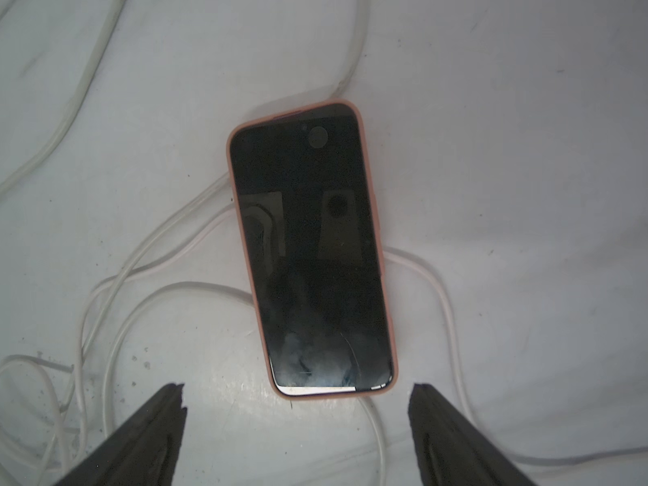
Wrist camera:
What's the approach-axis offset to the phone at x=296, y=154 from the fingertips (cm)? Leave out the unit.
8.5
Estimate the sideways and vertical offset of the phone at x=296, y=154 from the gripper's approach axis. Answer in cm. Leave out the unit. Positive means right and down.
(-0.2, -6.3)
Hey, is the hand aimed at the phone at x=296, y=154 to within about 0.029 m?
Nope
